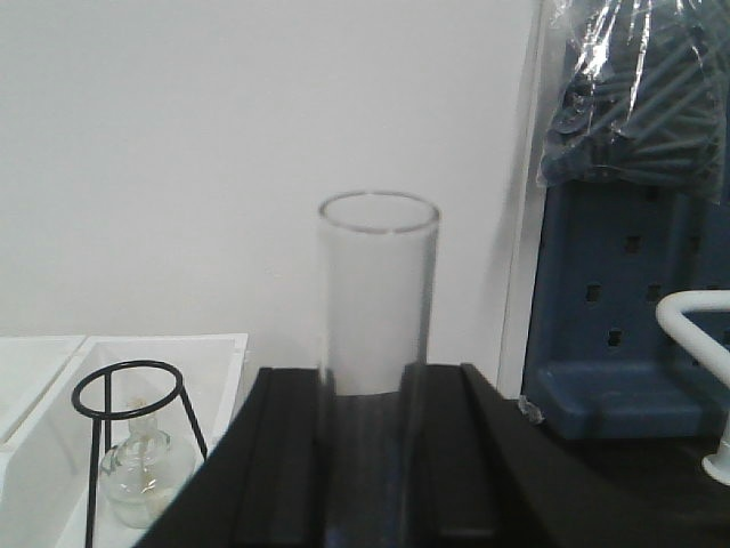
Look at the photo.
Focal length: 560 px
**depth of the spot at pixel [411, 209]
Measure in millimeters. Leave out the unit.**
105

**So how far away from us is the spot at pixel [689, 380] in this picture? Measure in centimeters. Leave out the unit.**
63.9

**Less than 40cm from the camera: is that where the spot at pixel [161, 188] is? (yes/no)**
No.

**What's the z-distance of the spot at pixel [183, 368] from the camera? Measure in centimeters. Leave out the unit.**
56.4

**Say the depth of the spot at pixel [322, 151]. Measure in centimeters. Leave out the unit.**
58.5

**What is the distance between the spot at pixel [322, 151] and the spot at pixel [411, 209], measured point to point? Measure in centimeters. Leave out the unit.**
49.3

